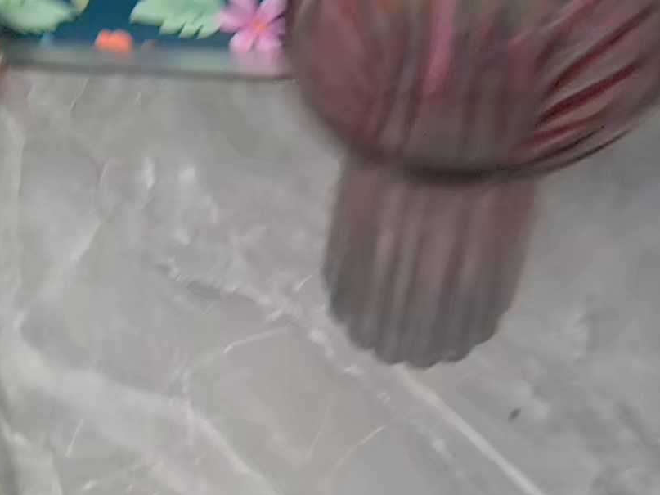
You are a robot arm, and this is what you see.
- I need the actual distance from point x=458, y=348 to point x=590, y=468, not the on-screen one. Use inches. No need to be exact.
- Around 3 inches.
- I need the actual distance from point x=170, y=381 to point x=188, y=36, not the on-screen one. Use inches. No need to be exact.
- Around 10 inches.
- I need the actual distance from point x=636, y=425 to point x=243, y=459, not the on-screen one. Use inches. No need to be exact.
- Around 8 inches.
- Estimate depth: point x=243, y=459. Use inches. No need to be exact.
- 13 inches or so.
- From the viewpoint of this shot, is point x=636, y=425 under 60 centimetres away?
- Yes.
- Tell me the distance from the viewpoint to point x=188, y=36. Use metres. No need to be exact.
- Looks like 0.43 metres.
